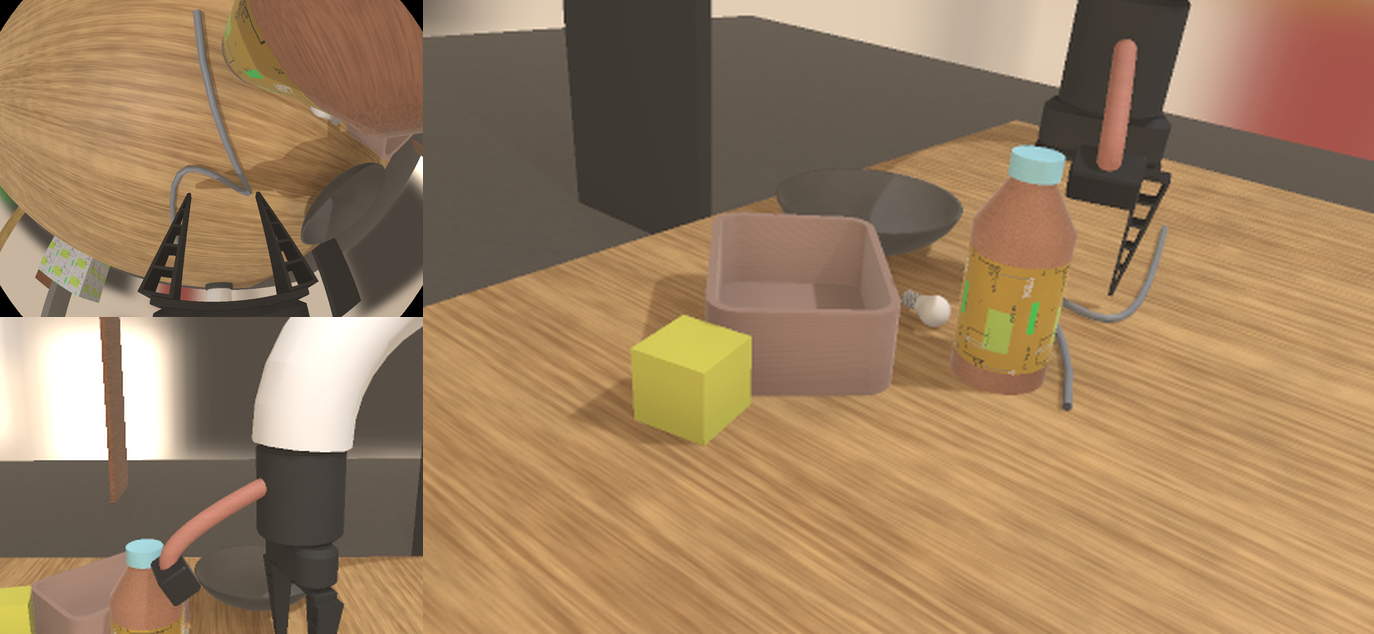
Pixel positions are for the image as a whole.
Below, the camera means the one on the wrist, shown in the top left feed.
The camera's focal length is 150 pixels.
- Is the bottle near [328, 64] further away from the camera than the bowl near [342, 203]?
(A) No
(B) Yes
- (A) No
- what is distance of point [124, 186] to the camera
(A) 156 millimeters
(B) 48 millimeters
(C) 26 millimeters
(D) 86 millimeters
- (A) 156 millimeters
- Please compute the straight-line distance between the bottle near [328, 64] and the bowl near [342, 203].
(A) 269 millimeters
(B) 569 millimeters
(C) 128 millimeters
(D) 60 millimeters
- (A) 269 millimeters
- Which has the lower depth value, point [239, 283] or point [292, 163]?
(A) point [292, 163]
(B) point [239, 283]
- (A) point [292, 163]
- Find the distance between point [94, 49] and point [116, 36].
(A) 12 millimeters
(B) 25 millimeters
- (B) 25 millimeters
